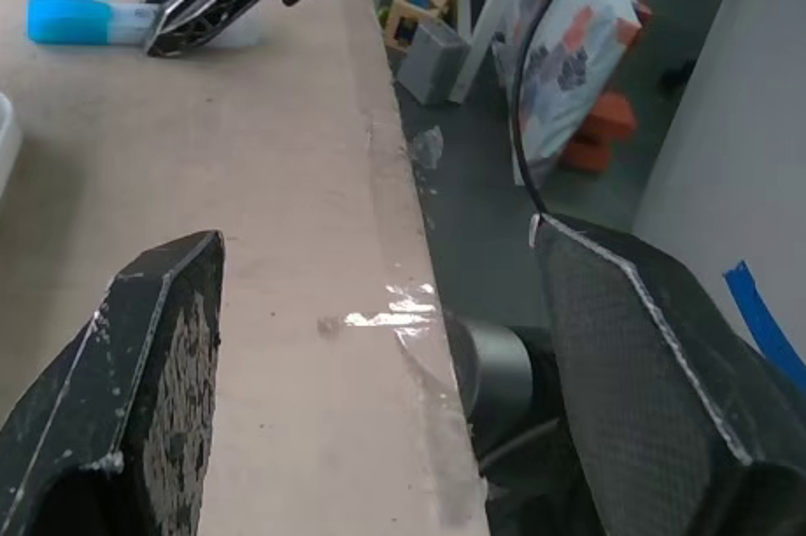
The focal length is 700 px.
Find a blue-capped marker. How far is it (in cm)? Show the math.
Pixel: (58, 20)
Edge pixels: (28, 19), (154, 23)
Size in the image = √((154 − 28)² + (23 − 19)²) = 126 px
Actual size ≈ 5.8 cm
Distance from the camera = focal length × actual size / size in the image = 700 × 5.8 / 126 = 32.2 cm
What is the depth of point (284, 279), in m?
0.264
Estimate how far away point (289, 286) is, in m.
0.263
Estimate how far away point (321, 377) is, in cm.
23.9
